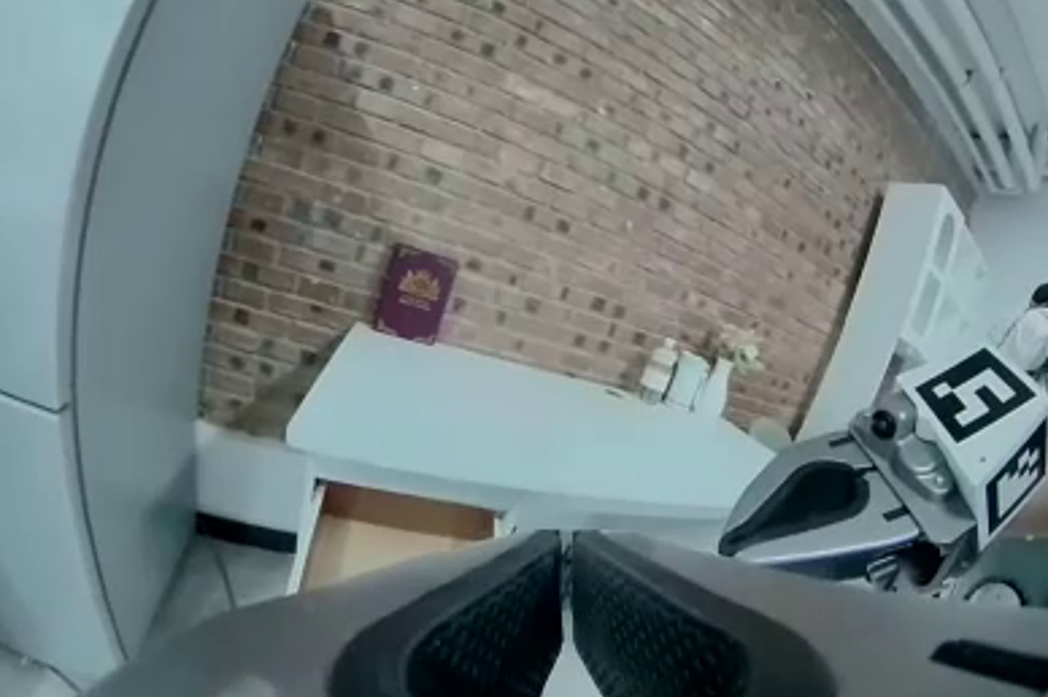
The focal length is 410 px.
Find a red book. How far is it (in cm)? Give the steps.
Position in the image: (420, 279)
Opposite edges: (382, 284), (446, 305)
Size in pixels = √((446 - 382)² + (305 - 284)²) = 67 px
Real size ≈ 16.3 cm
Depth = focal length · real size / size in pixels = 410 · 16.3 / 67 = 99.7 cm
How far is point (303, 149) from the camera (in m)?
0.824
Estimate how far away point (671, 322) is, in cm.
129.4
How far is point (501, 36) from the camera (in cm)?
89.7
